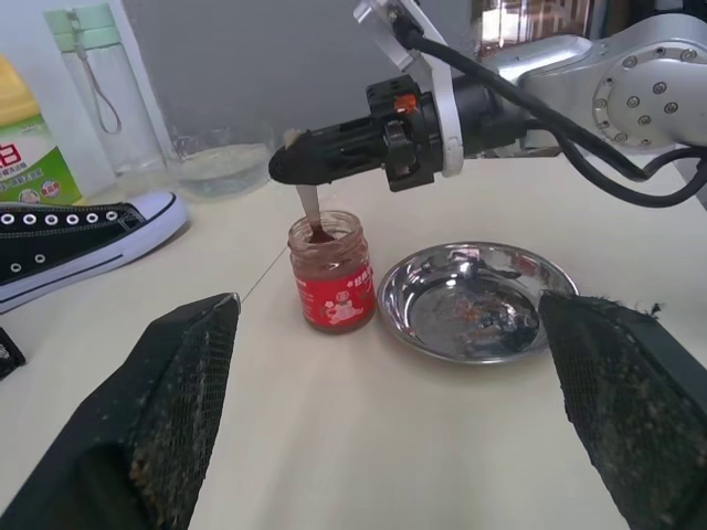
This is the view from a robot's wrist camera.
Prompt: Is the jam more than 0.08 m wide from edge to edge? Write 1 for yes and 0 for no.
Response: 0

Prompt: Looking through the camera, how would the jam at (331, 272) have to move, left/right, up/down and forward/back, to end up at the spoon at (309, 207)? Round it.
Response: Left by 0.02 m, up by 0.05 m, forward by 0.00 m

